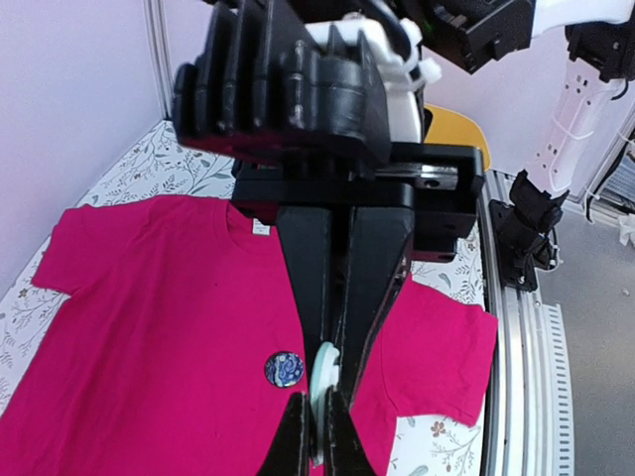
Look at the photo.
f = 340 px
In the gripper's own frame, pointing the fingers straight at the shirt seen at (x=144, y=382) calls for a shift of 7.8 inches to the left and 8.3 inches down.
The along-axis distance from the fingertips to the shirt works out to 6.4 inches.
